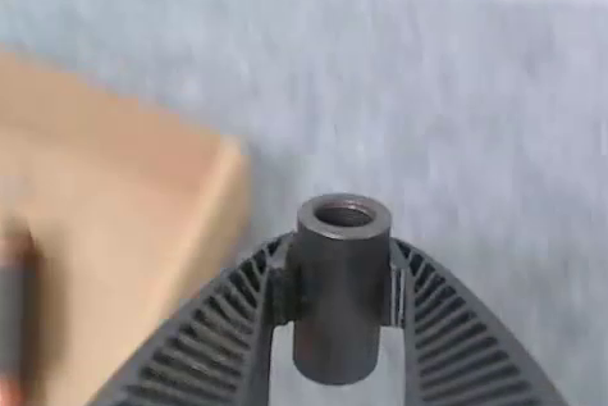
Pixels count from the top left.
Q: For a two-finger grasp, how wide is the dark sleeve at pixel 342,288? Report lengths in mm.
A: 20 millimeters or so.
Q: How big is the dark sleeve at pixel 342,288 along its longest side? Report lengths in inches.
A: Best guess, 1.5 inches.
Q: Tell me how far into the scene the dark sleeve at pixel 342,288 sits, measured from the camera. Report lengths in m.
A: Its depth is about 0.108 meters.
